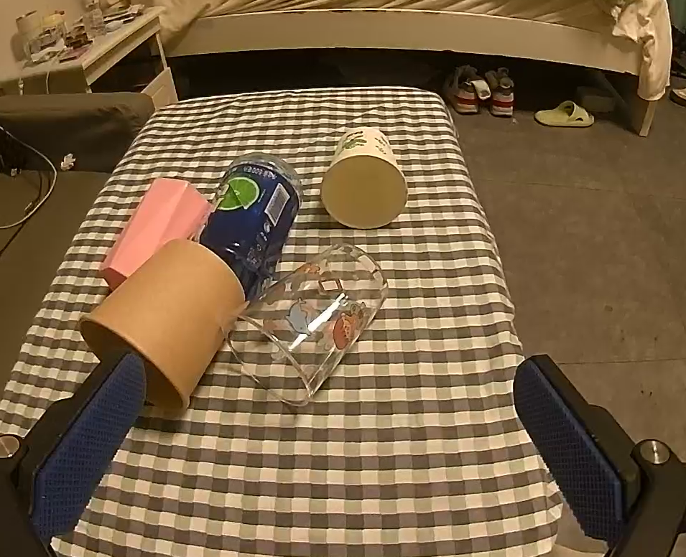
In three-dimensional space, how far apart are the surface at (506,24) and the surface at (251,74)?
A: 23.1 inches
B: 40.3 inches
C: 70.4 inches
B
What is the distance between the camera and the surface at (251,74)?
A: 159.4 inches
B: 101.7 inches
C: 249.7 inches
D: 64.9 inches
D
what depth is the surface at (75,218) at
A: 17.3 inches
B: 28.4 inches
B
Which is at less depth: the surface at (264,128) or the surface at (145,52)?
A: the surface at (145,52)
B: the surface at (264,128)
B
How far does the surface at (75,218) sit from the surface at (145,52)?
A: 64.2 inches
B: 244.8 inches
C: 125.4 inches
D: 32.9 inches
D
